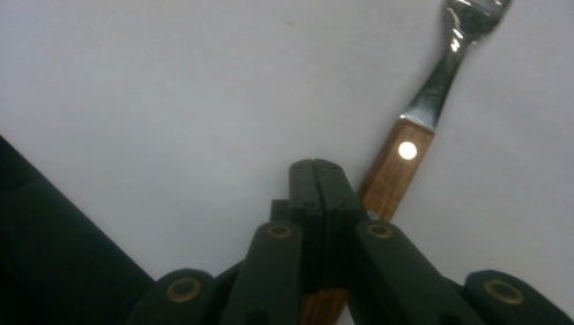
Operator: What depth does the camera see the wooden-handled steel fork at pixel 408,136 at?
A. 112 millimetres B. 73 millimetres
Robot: A
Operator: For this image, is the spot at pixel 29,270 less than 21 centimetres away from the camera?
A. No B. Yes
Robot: B
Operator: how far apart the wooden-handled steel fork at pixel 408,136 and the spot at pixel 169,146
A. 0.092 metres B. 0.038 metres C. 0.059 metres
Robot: A
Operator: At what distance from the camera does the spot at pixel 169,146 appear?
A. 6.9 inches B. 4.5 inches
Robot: B
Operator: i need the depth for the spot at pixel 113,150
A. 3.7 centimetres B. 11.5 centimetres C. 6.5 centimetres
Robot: B
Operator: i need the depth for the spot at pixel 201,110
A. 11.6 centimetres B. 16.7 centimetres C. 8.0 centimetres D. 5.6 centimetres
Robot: A
